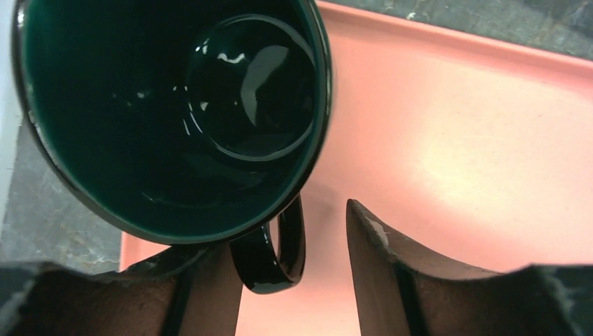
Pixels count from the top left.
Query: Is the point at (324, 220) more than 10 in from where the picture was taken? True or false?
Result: False
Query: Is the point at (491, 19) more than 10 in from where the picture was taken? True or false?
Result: False
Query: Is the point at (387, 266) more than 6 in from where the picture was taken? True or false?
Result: False
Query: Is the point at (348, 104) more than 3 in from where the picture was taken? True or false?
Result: True
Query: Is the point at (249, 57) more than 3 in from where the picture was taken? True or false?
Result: True
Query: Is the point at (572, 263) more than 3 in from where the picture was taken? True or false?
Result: True
